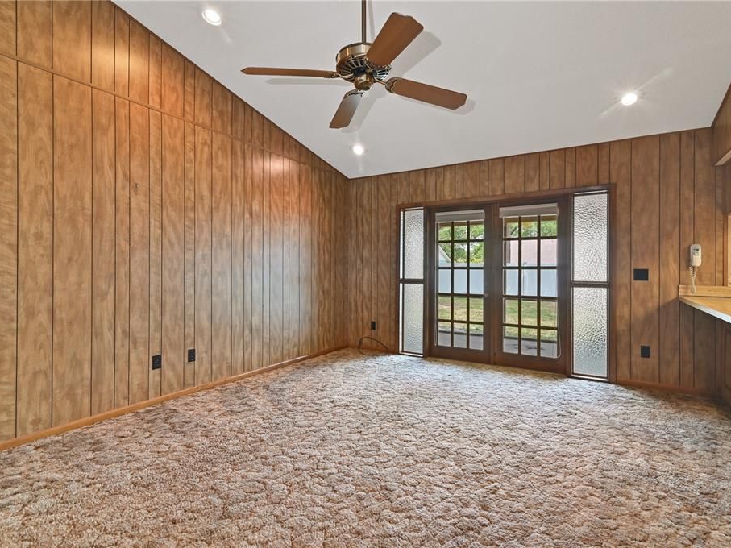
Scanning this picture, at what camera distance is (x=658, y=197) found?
361cm

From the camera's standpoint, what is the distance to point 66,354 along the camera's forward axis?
2.78 meters

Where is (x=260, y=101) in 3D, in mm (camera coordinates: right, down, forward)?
(-1092, -1802, 3978)

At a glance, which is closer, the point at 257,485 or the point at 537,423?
the point at 257,485

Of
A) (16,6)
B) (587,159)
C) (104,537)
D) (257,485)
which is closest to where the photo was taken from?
(104,537)

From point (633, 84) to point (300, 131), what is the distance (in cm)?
329

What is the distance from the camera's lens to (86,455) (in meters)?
2.41

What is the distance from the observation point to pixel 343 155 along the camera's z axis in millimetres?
4900

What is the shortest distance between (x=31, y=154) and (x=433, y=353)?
4.37m

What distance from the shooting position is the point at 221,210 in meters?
3.81

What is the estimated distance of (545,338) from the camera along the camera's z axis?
13.9 ft

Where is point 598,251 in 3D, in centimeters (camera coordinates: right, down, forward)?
(247, -24, 392)

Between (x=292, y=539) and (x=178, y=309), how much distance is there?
2445 mm

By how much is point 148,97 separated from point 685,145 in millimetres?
4881

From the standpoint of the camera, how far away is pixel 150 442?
259 centimetres

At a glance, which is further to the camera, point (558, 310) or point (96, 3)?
point (558, 310)

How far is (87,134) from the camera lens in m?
2.87

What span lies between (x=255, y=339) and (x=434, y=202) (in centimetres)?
277

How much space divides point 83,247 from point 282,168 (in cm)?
225

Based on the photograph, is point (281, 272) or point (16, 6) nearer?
point (16, 6)

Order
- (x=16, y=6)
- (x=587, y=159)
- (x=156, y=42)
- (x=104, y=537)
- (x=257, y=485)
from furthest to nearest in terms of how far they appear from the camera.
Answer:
(x=587, y=159), (x=156, y=42), (x=16, y=6), (x=257, y=485), (x=104, y=537)

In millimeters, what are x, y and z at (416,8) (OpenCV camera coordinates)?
(355, -1839, 2601)

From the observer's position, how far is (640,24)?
246 cm
